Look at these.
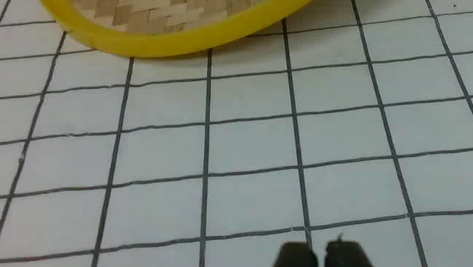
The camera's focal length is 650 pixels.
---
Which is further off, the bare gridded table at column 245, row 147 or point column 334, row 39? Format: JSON {"estimate": "point column 334, row 39"}
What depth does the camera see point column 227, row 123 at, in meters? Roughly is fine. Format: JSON {"estimate_m": 0.36}
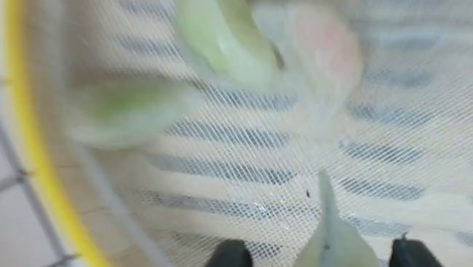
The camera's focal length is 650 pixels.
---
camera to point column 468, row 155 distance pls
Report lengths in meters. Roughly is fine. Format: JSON {"estimate_m": 0.24}
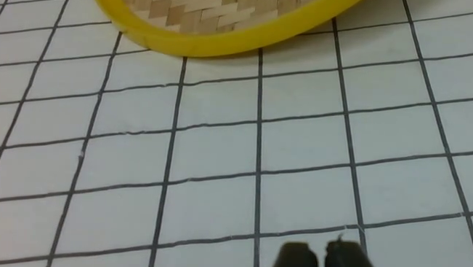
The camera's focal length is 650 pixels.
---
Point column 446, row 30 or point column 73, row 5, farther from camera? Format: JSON {"estimate": "point column 73, row 5"}
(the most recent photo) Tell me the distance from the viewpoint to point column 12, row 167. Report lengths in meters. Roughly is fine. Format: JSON {"estimate_m": 0.36}
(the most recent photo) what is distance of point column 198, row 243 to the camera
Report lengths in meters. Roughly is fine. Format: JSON {"estimate_m": 0.30}
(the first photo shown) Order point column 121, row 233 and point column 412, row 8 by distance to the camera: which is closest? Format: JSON {"estimate": "point column 121, row 233"}
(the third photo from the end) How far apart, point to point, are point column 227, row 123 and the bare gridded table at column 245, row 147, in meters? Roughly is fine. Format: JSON {"estimate_m": 0.02}
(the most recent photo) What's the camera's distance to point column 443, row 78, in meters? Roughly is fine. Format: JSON {"estimate_m": 0.36}
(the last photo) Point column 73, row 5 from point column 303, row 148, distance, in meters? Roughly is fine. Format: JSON {"estimate_m": 0.23}
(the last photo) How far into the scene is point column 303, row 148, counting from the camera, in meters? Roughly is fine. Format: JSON {"estimate_m": 0.34}
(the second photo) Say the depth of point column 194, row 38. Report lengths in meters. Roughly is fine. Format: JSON {"estimate_m": 0.23}
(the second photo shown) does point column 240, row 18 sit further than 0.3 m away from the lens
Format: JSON {"estimate": false}
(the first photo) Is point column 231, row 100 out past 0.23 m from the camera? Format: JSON {"estimate": true}
